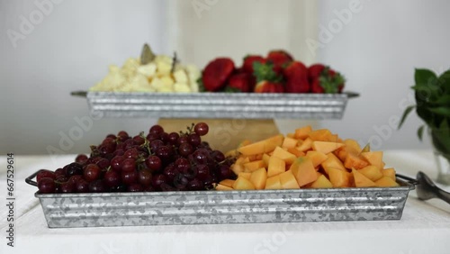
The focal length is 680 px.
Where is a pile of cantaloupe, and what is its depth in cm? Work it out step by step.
Pixel: (306, 164)
Endpoints: (232, 166), (392, 169)
Size in the image = √((392 - 232)² + (169 - 166)²) = 160 px
True size ≈ 18.8 cm
Distance from the camera = focal length · true size / size in the image = 680 · 18.8 / 160 = 79.9 cm
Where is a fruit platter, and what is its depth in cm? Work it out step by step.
Pixel: (220, 182)
Endpoints: (29, 182), (412, 185)
Size in the image = √((412 - 29)² + (185 - 182)²) = 383 px
True size ≈ 42.7 cm
Distance from the camera = focal length · true size / size in the image = 680 · 42.7 / 383 = 75.8 cm
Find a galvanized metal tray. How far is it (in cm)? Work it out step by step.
Pixel: (224, 205)
Endpoints: (43, 211), (405, 200)
Size in the image = √((405 - 43)² + (211 - 200)²) = 362 px
True size ≈ 39.7 cm
Distance from the camera = focal length · true size / size in the image = 680 · 39.7 / 362 = 74.6 cm
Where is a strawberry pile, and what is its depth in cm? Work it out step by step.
Pixel: (269, 76)
Endpoints: (202, 74), (343, 77)
Size in the image = √((343 - 202)² + (77 - 74)²) = 141 px
True size ≈ 25.2 cm
Distance from the camera = focal length · true size / size in the image = 680 · 25.2 / 141 = 121.5 cm
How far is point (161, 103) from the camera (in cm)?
115.6
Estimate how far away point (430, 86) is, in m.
1.010
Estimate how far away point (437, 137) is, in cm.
100.2
